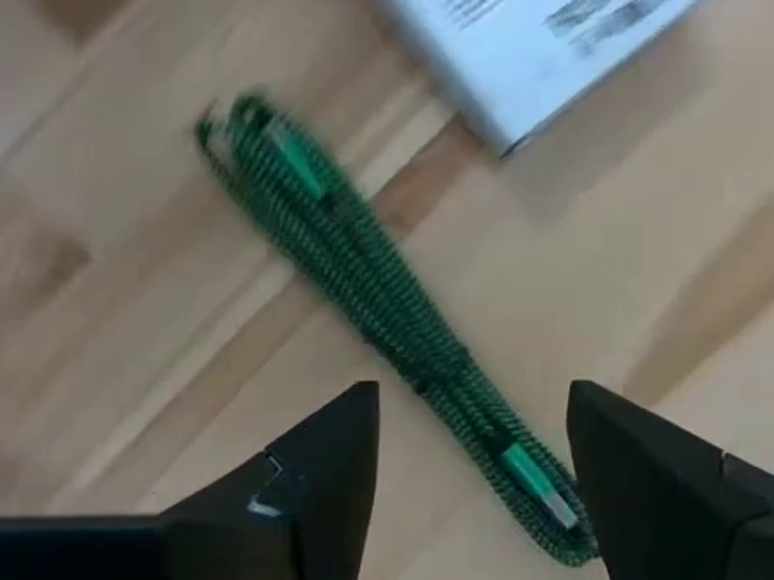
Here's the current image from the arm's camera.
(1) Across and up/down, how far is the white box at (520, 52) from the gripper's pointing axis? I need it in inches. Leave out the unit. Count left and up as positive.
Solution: [-0.6, 2.8]
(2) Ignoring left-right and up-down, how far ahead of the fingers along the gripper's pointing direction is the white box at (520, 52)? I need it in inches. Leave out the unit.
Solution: 3.1
